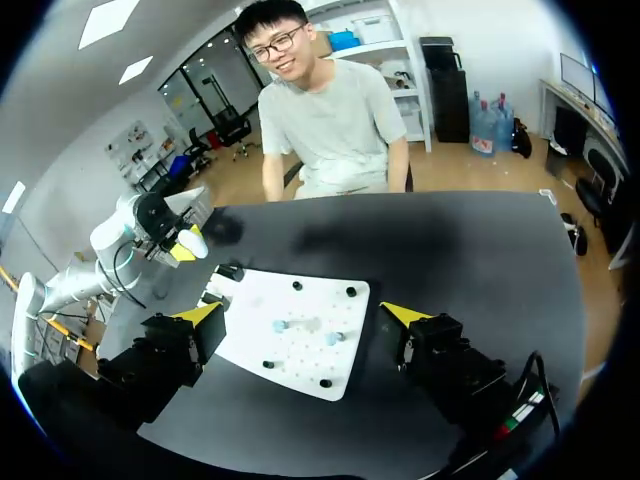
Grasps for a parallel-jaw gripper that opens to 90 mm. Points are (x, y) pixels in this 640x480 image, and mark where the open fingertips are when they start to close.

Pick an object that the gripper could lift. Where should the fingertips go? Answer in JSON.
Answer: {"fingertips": [[222, 288], [238, 261]]}

